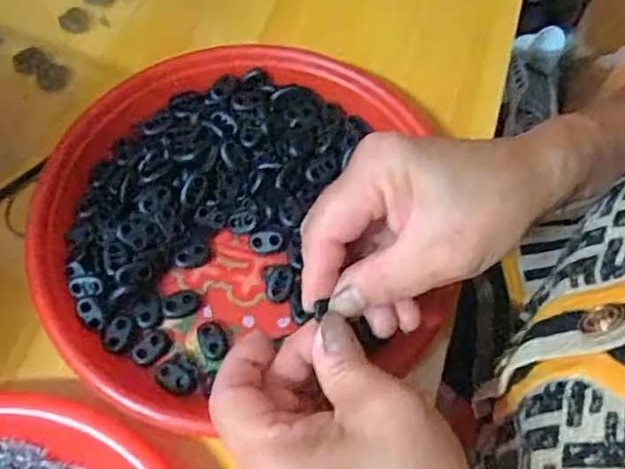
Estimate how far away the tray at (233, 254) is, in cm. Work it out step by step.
Edges: (29, 287), (458, 287)
Real size: about 24.7 cm
Apparent size = 458 - 29 = 429 px
Focal length: about 610 px
Depth = focal length * real size / apparent size = 610 * 24.7 / 429 = 35.1 cm
